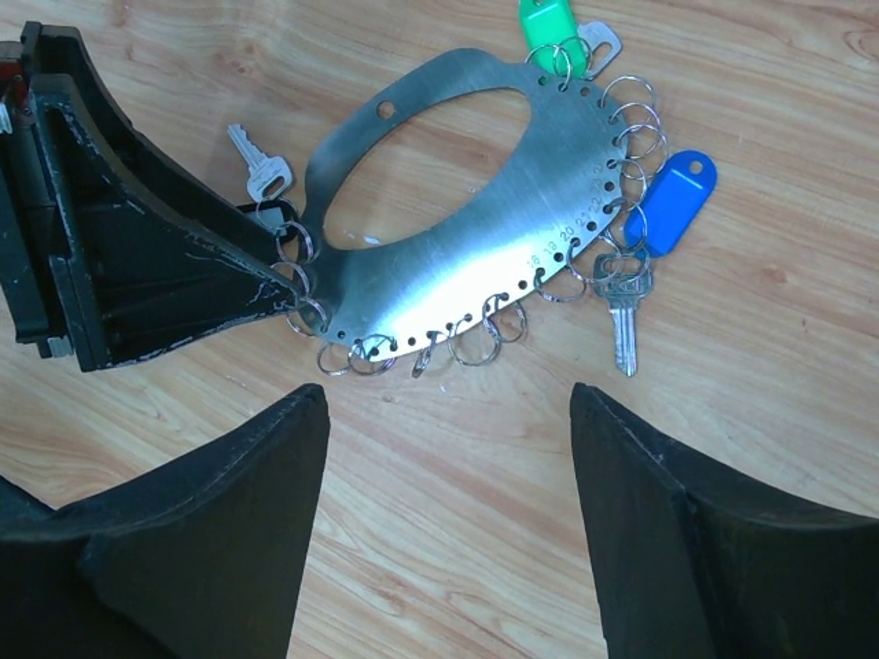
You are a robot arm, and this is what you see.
Was the camera aimed too far left to have the silver key at 626,288 centred? Answer: yes
If the photo were flipped upside down, which of the blue tag at 687,179 or the silver key at 626,288 would end up nearer the top edge? Answer: the silver key
Reading the image line by line, starting at the top like a page of text, which of the silver key at 626,288 or the blue tag at 687,179 comes earlier? Answer: the blue tag
Should the gripper head left in the camera's view if it wants to get sideways closer to the blue tag at 687,179? Answer: no
